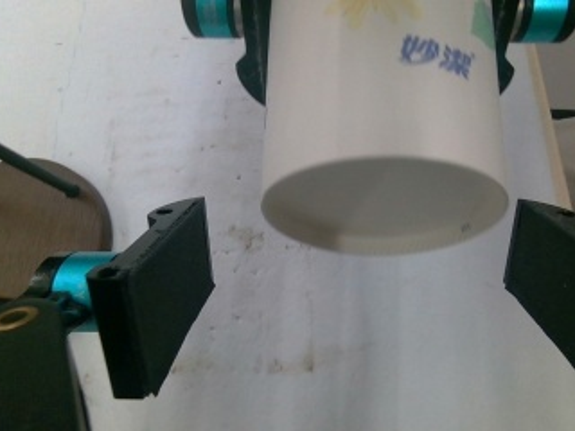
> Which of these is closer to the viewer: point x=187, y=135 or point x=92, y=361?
point x=92, y=361
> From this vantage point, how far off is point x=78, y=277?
0.080 m
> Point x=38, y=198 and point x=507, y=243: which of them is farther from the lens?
point x=38, y=198
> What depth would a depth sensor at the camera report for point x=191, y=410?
0.199 m
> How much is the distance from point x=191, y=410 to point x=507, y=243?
0.187 m
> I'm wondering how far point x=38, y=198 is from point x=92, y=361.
0.097 m
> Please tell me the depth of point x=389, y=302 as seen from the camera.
0.202 m
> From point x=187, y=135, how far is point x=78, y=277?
0.179 m
